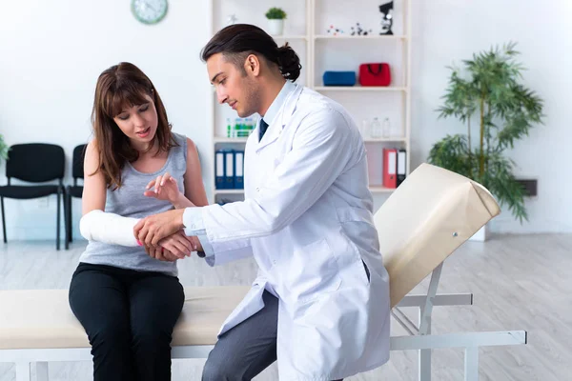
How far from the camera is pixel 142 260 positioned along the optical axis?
7.06 feet

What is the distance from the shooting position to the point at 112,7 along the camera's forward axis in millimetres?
5203

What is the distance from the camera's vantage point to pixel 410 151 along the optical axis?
5504 millimetres

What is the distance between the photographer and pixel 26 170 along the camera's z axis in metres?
5.16

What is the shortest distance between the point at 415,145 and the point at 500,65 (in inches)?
32.4

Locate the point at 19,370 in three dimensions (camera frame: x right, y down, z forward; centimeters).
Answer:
(-68, 46, 195)

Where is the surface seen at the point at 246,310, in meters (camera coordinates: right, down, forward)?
(-0.10, 0.30, 1.91)

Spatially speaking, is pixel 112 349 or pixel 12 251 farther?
pixel 12 251

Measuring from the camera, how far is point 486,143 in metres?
5.41

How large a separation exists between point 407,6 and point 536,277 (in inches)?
80.8

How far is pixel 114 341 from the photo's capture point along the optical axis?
6.11 ft

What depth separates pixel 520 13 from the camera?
5344mm

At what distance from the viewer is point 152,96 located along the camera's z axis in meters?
2.26

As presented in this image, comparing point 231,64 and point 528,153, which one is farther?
point 528,153

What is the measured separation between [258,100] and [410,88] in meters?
3.46

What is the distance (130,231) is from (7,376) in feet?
3.57

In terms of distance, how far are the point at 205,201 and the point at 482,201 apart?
2.84 ft

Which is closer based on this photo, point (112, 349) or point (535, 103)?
point (112, 349)

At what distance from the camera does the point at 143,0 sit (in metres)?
5.18

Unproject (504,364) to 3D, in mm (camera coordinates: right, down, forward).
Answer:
(807, 642, 2830)

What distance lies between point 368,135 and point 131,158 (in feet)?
10.7
